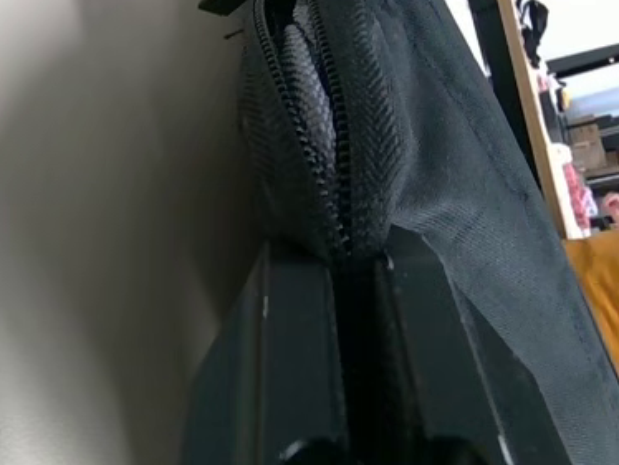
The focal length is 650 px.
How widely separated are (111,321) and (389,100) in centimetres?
6.5

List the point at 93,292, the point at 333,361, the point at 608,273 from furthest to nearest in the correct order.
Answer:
the point at 608,273
the point at 93,292
the point at 333,361

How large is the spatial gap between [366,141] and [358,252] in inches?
0.59

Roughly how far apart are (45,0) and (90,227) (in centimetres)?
5.0

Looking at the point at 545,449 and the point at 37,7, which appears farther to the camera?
the point at 37,7

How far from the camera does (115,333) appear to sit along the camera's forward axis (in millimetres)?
118

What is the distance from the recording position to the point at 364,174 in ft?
0.265

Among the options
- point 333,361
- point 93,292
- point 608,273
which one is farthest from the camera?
point 608,273

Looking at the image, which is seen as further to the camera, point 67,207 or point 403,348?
point 67,207

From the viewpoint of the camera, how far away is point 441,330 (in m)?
0.070

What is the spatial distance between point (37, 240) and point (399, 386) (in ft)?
0.233

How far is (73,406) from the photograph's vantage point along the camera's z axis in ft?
0.348

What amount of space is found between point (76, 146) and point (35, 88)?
13 millimetres

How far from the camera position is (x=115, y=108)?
0.458 feet

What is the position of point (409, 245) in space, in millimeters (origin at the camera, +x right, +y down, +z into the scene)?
(12, 1, 81)

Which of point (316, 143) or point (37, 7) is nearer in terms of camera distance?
point (316, 143)

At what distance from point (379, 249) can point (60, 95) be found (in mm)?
80

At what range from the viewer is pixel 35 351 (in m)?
0.102

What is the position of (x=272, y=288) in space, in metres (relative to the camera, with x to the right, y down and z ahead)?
(-0.004, 0.006, 0.072)

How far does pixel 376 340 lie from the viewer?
7.4 cm

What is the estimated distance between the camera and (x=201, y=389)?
0.214 feet

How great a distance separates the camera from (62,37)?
13.1 cm

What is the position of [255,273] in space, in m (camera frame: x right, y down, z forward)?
(-0.006, 0.005, 0.075)
